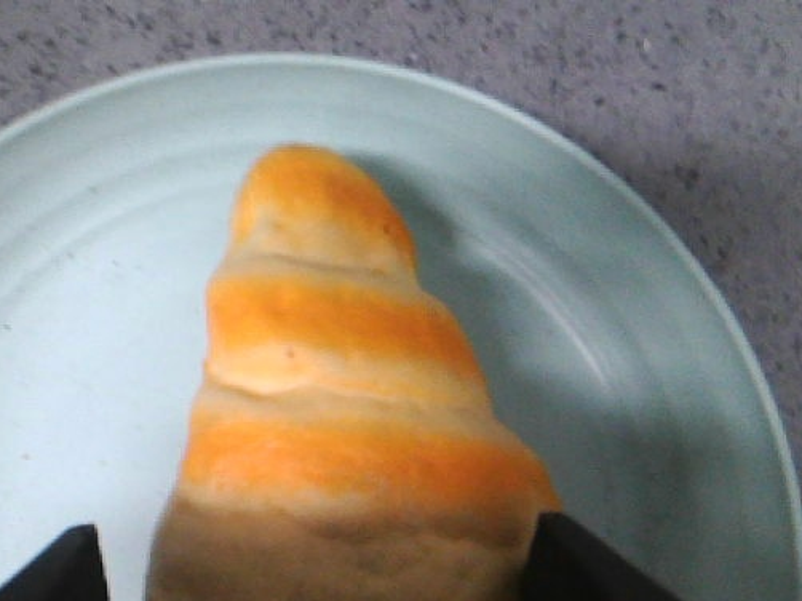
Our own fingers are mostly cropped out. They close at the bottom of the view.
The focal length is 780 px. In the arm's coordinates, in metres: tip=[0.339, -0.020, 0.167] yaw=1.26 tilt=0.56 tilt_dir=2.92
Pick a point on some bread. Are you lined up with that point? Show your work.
Bread: at (345, 528)
Spot straight below the gripper: (330, 579)
Error right in the image ≈ 0.003 m
Error up in the image ≈ 0.007 m
Image right, in the arm's axes = (cos(yaw), sin(yaw)) = (cos(1.26), sin(1.26)) = (0.306, 0.952)
Image up, in the arm's axes = (-sin(yaw), cos(yaw)) = (-0.952, 0.306)
Move = error right × image right + error up × image up = 0.003 × (0.306, 0.952) + 0.007 × (-0.952, 0.306) = (-0.006, 0.005) m
Goal = tip + move = (0.339, -0.020) + (-0.006, 0.005) = (0.333, -0.015) m
Length of the move = √((-0.006)² + 0.005²) = 0.008 m
Lined up (within 0.02 m)? 0.008 < 0.02, so yes
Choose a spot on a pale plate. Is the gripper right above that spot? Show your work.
Pale plate: at (5, 352)
Spot straight below the gripper: (330, 579)
Error right in the image ≈ -0.077 m
Error up in the image ≈ 0.050 m
Image right, in the arm's axes = (cos(yaw), sin(yaw)) = (cos(1.26), sin(1.26)) = (0.306, 0.952)
Image up, in the arm's axes = (-sin(yaw), cos(yaw)) = (-0.952, 0.306)
Move = error right × image right + error up × image up = -0.077 × (0.306, 0.952) + 0.050 × (-0.952, 0.306) = (-0.071, -0.058) m
Goal = tip + move = (0.339, -0.020) + (-0.071, -0.058) = (0.268, -0.078) m
Length of the move = √((-0.071)² + (-0.058)²) = 0.092 m
Lined up (within 0.02 m)? 0.092 ≥ 0.02, so no
